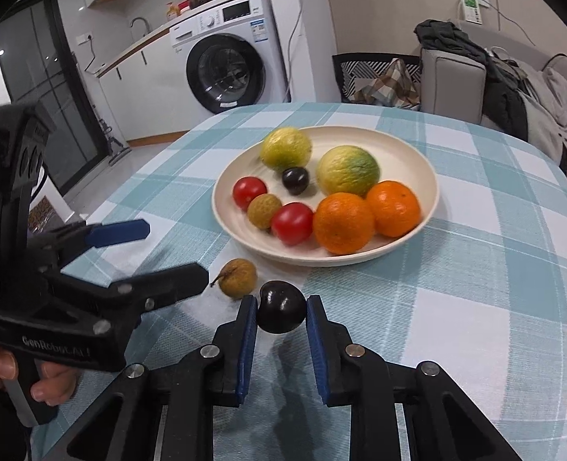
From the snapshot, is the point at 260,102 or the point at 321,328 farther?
the point at 260,102

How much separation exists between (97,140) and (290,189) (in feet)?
7.99

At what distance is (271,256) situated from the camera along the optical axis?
0.16m

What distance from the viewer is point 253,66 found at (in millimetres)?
969

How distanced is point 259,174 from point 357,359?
22.4cm

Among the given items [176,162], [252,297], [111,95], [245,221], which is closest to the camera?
[252,297]

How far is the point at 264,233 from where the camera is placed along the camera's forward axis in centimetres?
20.0

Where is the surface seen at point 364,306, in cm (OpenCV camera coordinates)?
(5.0, 4.7, 14.5)

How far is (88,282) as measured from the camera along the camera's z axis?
0.280ft

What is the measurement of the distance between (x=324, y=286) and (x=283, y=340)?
4.5cm

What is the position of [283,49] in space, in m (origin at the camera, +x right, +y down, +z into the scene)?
(0.001, -0.826, 0.924)

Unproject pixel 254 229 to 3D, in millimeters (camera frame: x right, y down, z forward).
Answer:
(-24, -1, 204)

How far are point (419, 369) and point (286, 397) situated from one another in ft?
0.27

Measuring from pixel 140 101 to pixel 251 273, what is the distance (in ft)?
6.62

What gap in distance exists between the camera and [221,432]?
0.10m

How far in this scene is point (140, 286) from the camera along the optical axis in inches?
3.89

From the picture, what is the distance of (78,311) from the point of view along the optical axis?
69 millimetres

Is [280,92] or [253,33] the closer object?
[253,33]

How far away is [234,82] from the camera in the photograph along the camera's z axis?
1302 mm

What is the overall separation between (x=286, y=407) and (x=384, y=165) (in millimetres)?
227

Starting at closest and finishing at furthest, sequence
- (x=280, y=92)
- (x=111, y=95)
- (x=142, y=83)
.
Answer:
(x=280, y=92)
(x=142, y=83)
(x=111, y=95)

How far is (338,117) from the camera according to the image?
0.36 meters

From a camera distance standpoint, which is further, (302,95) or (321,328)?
(302,95)
